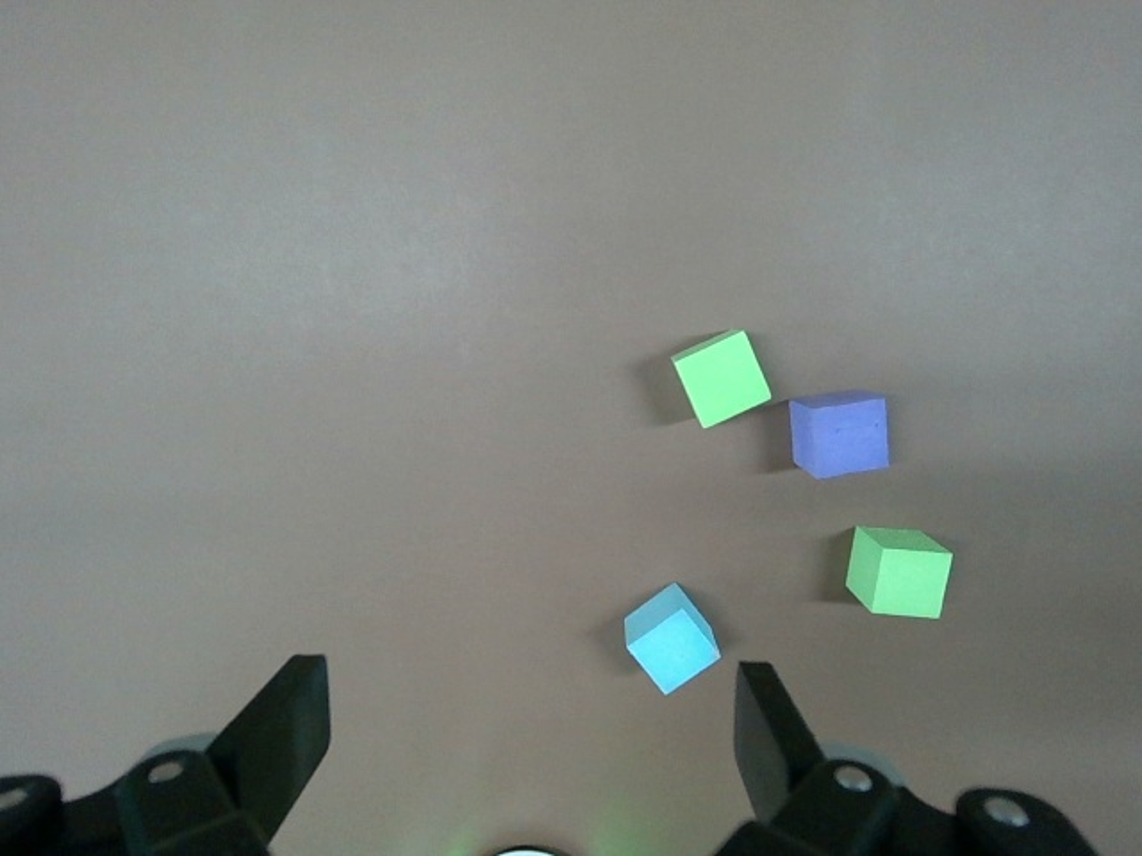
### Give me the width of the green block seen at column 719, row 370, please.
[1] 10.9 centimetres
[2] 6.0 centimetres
2

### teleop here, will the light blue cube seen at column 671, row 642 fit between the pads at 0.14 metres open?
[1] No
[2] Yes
2

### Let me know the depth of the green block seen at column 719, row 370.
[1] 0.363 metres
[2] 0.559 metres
2

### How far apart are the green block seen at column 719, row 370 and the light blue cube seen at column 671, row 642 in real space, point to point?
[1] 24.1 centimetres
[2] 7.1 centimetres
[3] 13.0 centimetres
1

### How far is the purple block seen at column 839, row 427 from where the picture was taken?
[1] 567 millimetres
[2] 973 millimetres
1

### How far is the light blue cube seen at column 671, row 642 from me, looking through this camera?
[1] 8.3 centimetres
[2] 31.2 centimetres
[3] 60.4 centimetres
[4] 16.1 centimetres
3

